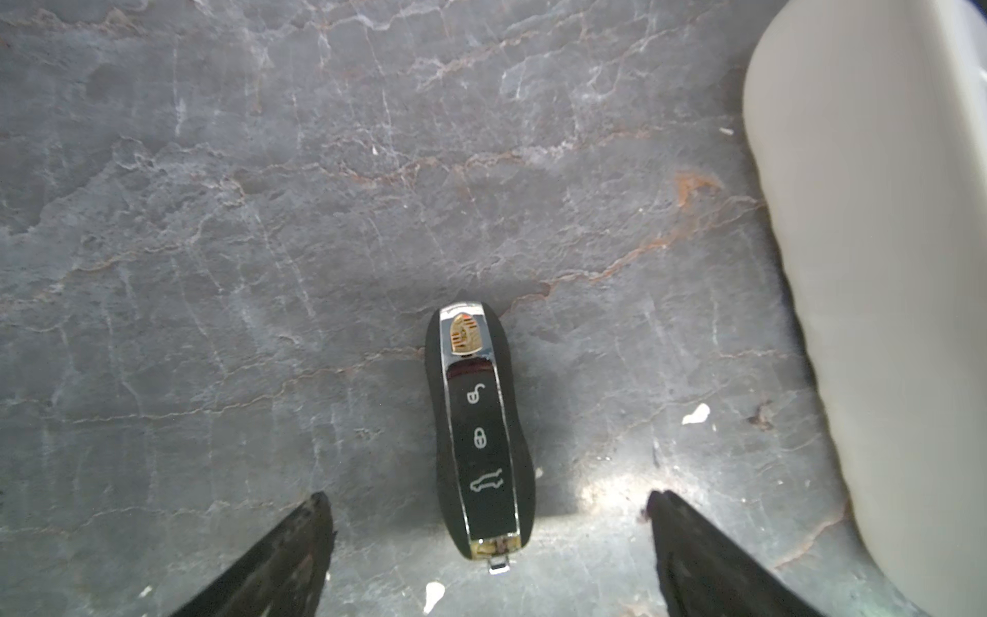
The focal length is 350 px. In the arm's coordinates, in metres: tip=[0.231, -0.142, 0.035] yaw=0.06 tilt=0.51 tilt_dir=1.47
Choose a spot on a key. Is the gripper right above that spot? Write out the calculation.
Key: at (479, 428)
Going straight down, the gripper lands at: (486, 486)
Error right in the image ≈ -0.002 m
Error up in the image ≈ 0.016 m
Image right, in the arm's axes = (cos(yaw), sin(yaw)) = (cos(0.06), sin(0.06)) = (0.998, 0.060)
Image up, in the arm's axes = (-sin(yaw), cos(yaw)) = (-0.060, 0.998)
Move = error right × image right + error up × image up = -0.002 × (0.998, 0.060) + 0.016 × (-0.060, 0.998) = (-0.003, 0.016) m
New position = tip + move = (0.231, -0.142) + (-0.003, 0.016) = (0.228, -0.126) m
Distance to move = √((-0.003)² + 0.016²) = 0.016 m
Lined up (within 0.02 m)? 0.016 < 0.02, so yes
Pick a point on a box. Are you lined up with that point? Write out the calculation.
Box: at (882, 266)
Going straight down, the gripper lands at: (486, 486)
Error right in the image ≈ 0.109 m
Error up in the image ≈ 0.063 m
Image right, in the arm's axes = (cos(yaw), sin(yaw)) = (cos(0.06), sin(0.06)) = (0.998, 0.060)
Image up, in the arm's axes = (-sin(yaw), cos(yaw)) = (-0.060, 0.998)
Move = error right × image right + error up × image up = 0.109 × (0.998, 0.060) + 0.063 × (-0.060, 0.998) = (0.105, 0.069) m
New position = tip + move = (0.231, -0.142) + (0.105, 0.069) = (0.336, -0.073) m
Distance to move = √(0.105² + 0.069²) = 0.126 m
Lined up (within 0.02 m)? 0.126 ≥ 0.02, so no
